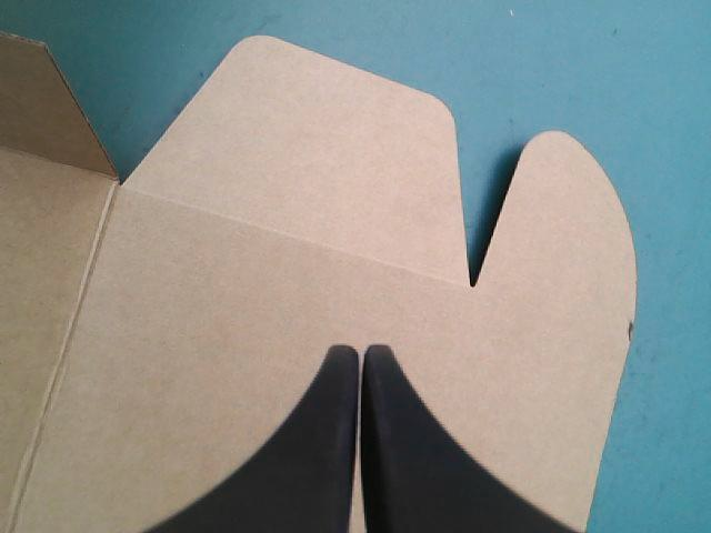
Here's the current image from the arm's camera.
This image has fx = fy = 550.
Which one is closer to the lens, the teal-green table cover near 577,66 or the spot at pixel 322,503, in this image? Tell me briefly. Going with the spot at pixel 322,503.
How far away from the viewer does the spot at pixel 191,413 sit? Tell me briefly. Roughly 10.7 inches.
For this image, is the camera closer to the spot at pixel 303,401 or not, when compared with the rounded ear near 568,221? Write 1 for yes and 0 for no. 1
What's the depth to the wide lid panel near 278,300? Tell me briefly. Maybe 11.2 inches.
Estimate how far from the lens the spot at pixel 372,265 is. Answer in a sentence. It's about 11.7 inches away.
